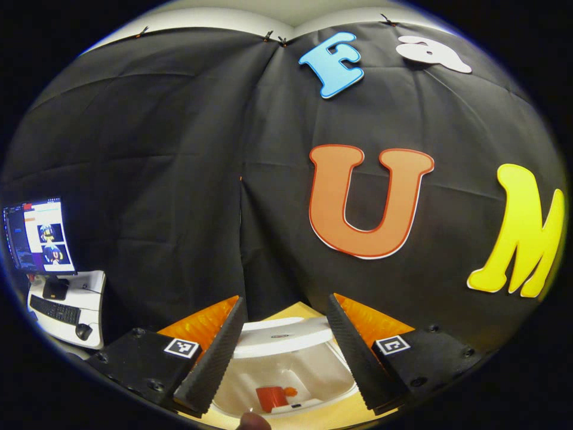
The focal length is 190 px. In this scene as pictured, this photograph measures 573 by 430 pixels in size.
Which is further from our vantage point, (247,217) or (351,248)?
(247,217)

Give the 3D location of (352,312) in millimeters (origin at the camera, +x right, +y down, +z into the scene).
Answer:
(45, 75, 109)

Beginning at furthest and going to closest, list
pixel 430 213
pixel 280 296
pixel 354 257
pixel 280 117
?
pixel 280 296 > pixel 280 117 > pixel 354 257 > pixel 430 213

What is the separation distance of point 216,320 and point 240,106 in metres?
0.695

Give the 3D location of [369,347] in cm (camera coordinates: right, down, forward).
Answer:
(4.0, 7.3, 6.5)

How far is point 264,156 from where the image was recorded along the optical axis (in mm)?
579

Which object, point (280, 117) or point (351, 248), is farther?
point (280, 117)

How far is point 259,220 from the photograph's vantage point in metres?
0.629

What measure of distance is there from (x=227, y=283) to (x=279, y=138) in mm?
639

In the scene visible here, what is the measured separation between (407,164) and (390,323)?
360 mm

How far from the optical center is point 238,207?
0.667 metres

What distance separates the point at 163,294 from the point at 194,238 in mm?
356

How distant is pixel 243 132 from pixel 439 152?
58.8 cm

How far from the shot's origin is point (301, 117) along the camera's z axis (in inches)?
19.46

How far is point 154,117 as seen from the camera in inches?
17.43

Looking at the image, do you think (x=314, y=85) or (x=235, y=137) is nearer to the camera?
(x=314, y=85)

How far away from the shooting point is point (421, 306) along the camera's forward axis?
304 millimetres

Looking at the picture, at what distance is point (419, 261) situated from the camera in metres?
0.314

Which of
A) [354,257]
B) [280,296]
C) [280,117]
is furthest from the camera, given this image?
[280,296]

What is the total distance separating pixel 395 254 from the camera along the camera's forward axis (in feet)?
1.155

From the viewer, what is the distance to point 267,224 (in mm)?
605

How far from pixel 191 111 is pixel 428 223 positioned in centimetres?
75.2

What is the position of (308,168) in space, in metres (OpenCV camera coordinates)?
(0.058, -0.143, 0.497)
